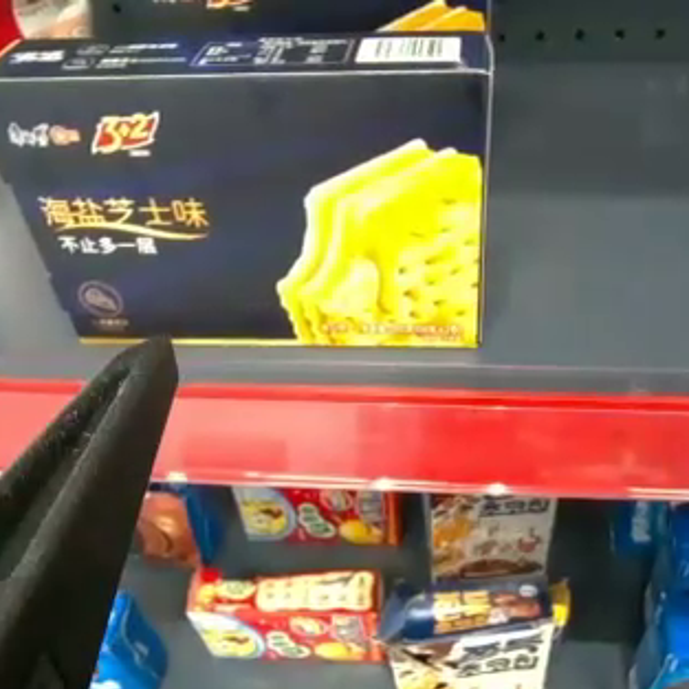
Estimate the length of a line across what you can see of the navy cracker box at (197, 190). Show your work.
Physical span ≈ 15.3 cm
Endpoints: (12, 190), (483, 190)
Span in pixels = 483 - 12 = 471 px
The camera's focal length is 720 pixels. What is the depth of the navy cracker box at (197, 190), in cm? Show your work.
Distance = focal length × physical span / span in pixels = 720 × 15.3 / 471 = 23.4 cm
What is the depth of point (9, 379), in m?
0.271
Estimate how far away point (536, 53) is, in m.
0.407
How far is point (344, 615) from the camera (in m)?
0.532
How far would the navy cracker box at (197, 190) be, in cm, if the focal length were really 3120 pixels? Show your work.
Distance = focal length × physical span / span in pixels = 3120 × 15.3 / 471 = 101.4 cm
